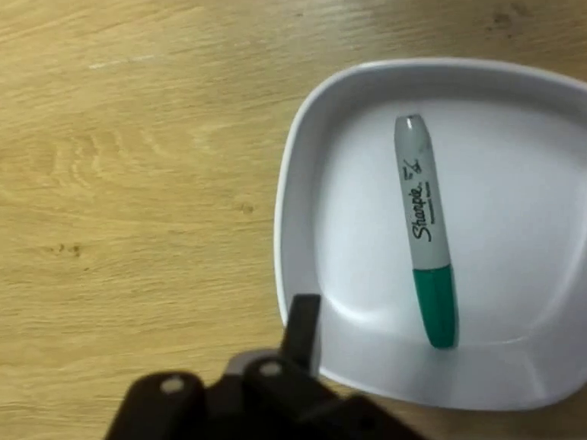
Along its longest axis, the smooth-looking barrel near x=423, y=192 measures 144 mm.
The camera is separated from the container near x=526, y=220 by 327 mm.
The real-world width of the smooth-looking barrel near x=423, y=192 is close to 23 mm.
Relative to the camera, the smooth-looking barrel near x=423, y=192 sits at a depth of 329 mm.
